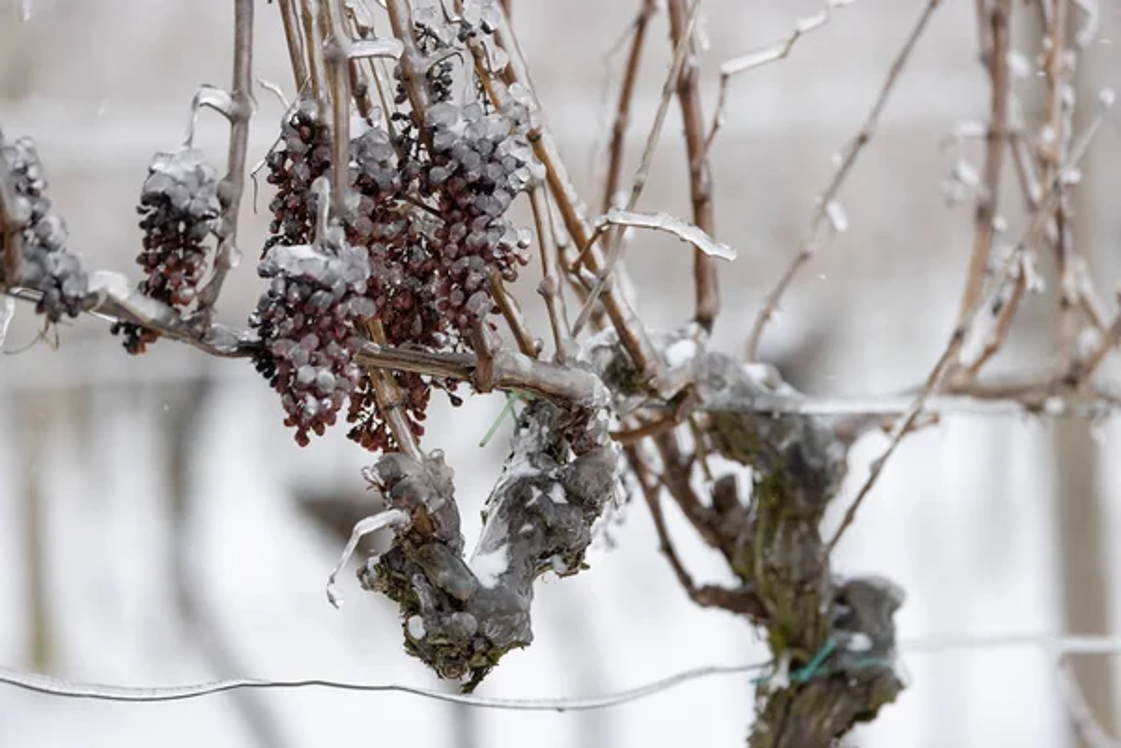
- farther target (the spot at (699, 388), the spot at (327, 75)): The spot at (699, 388)
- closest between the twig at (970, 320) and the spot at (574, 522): The spot at (574, 522)
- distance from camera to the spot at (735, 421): 123.7 cm
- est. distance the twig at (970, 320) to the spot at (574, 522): 48.3 cm
